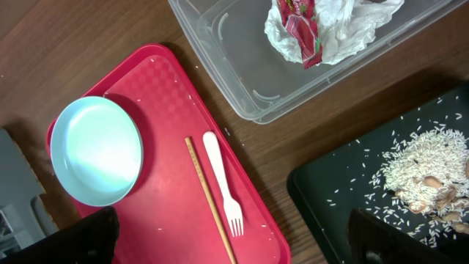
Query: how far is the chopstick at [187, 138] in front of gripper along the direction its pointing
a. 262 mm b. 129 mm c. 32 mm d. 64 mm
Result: a
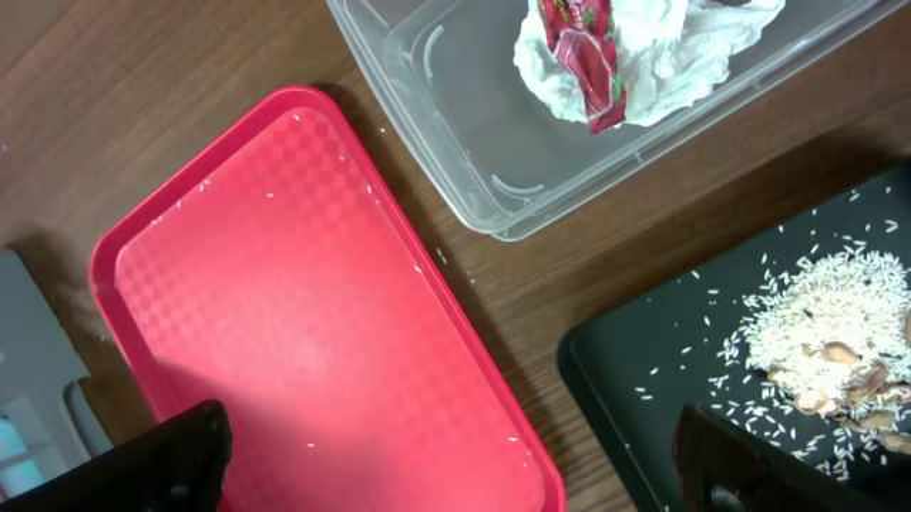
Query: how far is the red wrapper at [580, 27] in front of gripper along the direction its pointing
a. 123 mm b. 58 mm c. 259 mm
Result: c
